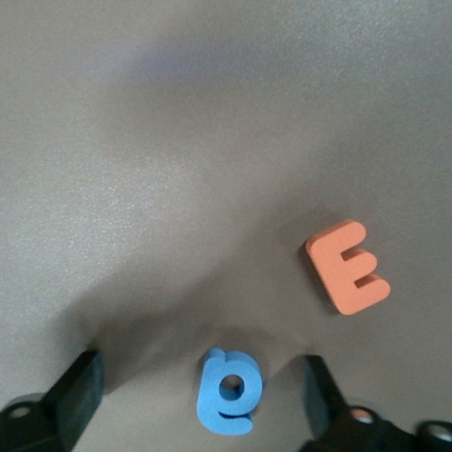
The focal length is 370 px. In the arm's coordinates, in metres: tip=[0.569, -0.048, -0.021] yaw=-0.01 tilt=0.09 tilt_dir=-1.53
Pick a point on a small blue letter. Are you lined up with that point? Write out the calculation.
Small blue letter: pixel (227, 391)
Going straight down, the gripper lands at: (202, 375)
Gap right in the image ≈ 0.011 m
Gap up in the image ≈ 0.002 m
Image right, in the arm's axes = (cos(yaw), sin(yaw)) = (cos(-0.01), sin(-0.01)) = (1.000, -0.010)
Image up, in the arm's axes = (-sin(yaw), cos(yaw)) = (0.010, 1.000)
Move = gap right × image right + gap up × image up = 0.011 × (1.000, -0.010) + 0.002 × (0.010, 1.000) = (0.011, 0.002) m
New position = tip + move = (0.569, -0.048) + (0.011, 0.002) = (0.580, -0.046) m
Length of the move = √(0.011² + 0.002²) = 0.011 m
Lined up (within 0.02 m)? 0.011 < 0.02, so yes
